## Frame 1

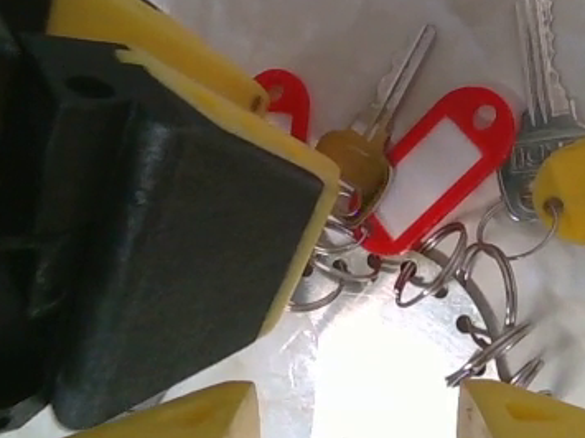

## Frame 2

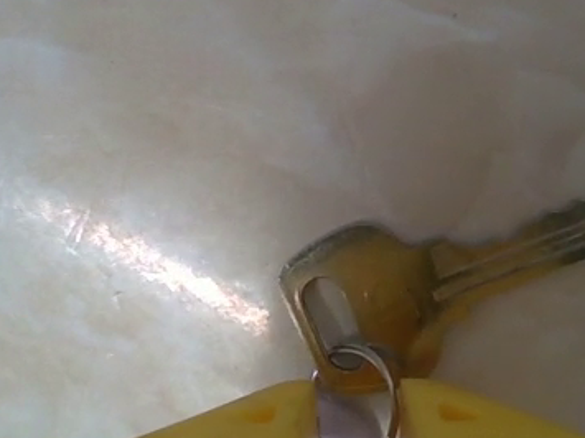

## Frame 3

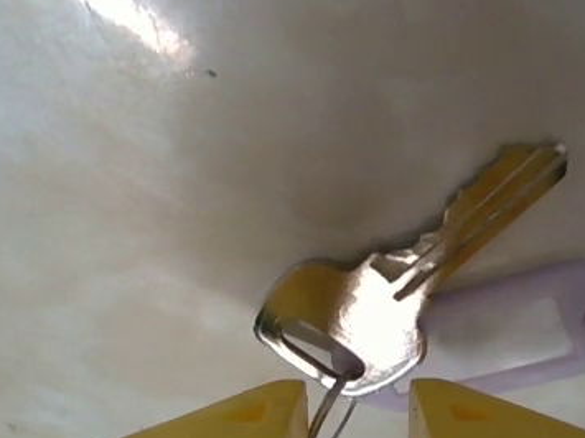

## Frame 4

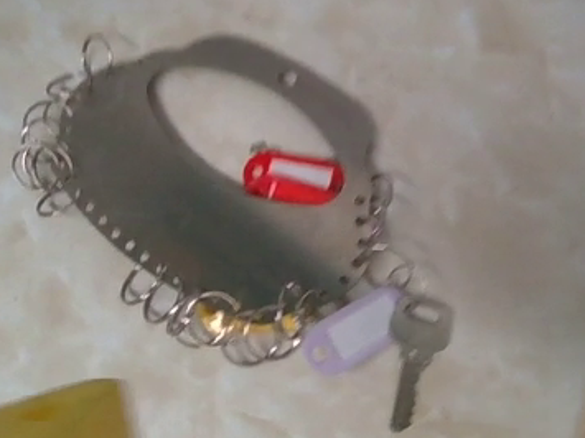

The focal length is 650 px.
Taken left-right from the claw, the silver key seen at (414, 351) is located 2.4 cm to the right.
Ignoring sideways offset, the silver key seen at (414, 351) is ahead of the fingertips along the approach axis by 13.7 cm.
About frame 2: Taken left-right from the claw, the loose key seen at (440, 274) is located 1.2 cm to the right.
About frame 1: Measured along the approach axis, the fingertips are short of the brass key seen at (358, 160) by 7.4 cm.
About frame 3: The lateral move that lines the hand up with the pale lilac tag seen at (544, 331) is 2.9 cm to the right.
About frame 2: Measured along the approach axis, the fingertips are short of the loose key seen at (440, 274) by 0.9 cm.
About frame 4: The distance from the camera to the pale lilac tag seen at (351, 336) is 26.8 cm.
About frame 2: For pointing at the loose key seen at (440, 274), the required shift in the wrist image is up.
